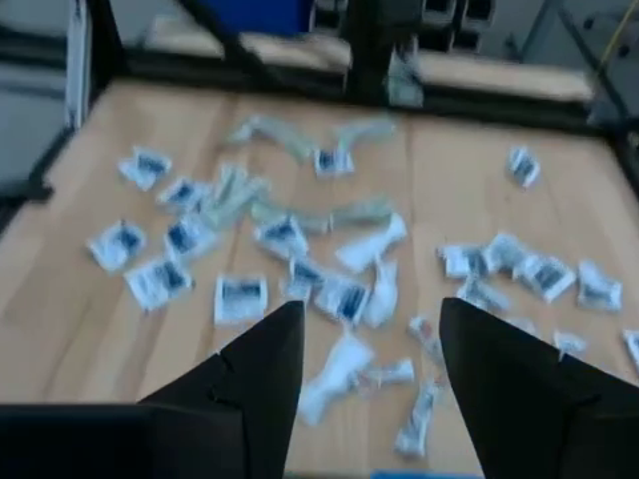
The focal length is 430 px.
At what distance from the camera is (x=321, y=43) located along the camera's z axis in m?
0.726

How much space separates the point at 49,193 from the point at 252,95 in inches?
11.63

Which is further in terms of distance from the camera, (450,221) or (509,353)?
(450,221)

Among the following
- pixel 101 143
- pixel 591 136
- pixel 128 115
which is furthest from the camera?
pixel 591 136

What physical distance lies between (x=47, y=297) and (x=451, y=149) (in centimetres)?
50.2

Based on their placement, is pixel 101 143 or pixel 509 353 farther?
pixel 101 143

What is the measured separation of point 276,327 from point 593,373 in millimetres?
55

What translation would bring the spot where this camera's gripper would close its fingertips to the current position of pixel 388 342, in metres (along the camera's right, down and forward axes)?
(0.050, 0.075, 0.283)

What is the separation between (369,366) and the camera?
375 mm

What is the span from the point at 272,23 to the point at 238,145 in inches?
71.47

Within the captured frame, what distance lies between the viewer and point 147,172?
1.665ft

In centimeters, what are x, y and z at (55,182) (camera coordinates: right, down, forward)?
(-29.7, -6.4, 48.7)

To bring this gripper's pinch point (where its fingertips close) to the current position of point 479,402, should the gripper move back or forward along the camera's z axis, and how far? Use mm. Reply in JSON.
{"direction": "back", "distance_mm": 26}

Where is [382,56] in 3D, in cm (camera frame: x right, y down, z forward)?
(8.5, -24.5, 57.3)

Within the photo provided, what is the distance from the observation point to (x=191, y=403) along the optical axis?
0.057 m

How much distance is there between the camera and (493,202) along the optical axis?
0.523 metres

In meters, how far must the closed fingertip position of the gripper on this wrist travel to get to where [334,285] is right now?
0.317

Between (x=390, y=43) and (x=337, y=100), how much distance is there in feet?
0.367

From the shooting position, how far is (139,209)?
1.547 ft

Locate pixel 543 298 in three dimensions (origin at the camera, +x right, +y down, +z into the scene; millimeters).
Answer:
(232, 61, 436)

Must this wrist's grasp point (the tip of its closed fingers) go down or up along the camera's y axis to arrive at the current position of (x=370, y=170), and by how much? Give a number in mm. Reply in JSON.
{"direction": "up", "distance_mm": 106}

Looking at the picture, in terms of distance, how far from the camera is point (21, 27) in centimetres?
66.6

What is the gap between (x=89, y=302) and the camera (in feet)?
1.296

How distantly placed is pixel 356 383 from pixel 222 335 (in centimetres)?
12.5

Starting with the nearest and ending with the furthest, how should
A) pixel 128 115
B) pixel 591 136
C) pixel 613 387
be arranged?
1. pixel 613 387
2. pixel 128 115
3. pixel 591 136

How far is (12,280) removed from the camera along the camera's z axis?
1.327ft
